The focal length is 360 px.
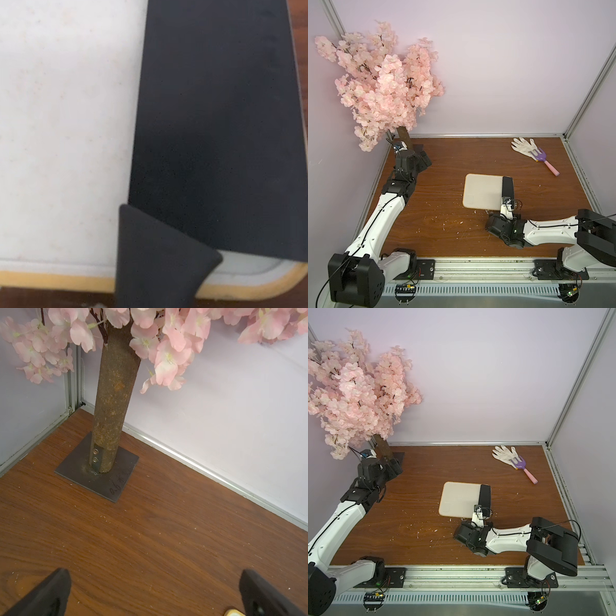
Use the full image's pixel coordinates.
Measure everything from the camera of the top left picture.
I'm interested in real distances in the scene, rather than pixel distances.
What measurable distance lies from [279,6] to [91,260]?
138 mm

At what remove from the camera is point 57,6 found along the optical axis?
0.166m

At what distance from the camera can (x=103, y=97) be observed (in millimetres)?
151

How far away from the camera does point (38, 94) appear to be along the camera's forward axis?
0.147 metres

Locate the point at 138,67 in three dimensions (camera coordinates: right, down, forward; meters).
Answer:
(-0.008, -0.035, 0.159)

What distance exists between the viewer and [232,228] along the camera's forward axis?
0.439 ft

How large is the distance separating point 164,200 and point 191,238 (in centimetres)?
1.6

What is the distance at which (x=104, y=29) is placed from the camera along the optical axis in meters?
0.165

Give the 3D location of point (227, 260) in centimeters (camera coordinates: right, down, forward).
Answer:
(2.5, 3.6, 13.1)

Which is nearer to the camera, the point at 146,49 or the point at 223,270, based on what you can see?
the point at 223,270

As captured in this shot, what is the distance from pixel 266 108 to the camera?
156 millimetres

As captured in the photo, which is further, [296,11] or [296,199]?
[296,11]

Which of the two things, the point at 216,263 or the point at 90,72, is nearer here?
the point at 216,263

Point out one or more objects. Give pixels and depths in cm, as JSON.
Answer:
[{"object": "knife", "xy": [217, 68], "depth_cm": 16.0}]

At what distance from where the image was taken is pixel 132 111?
0.492 ft

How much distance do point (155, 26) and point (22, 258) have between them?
110 millimetres

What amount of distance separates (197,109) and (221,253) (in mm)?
54

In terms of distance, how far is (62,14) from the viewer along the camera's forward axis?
0.542 feet
